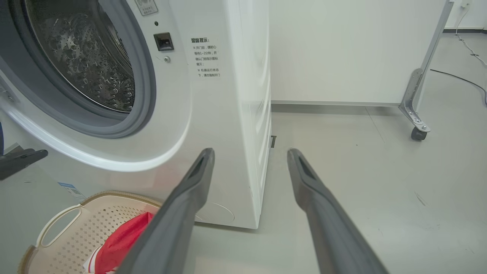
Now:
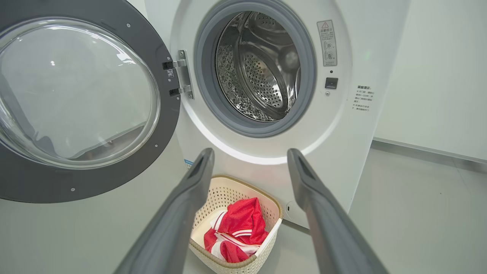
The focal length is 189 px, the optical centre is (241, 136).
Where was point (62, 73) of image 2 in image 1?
out of view
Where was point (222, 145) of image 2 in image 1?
[88, 157]
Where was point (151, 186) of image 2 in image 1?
[35, 224]
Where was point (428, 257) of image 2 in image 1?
[349, 214]
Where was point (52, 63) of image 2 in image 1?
out of view
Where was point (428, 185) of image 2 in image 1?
[343, 137]
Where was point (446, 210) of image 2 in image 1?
[361, 158]
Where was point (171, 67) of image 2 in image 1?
out of view
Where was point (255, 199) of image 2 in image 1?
[147, 214]
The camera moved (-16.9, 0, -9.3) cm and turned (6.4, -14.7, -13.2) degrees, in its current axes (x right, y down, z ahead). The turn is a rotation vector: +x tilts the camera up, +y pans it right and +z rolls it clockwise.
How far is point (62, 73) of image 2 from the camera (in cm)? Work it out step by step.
In image 1: out of view, so can't triangulate
Estimated depth ≈ 30.5 cm
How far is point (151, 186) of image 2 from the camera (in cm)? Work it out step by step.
In image 1: (35, 224)
Lens distortion: too large to triangulate
Estimated depth ≈ 76.3 cm
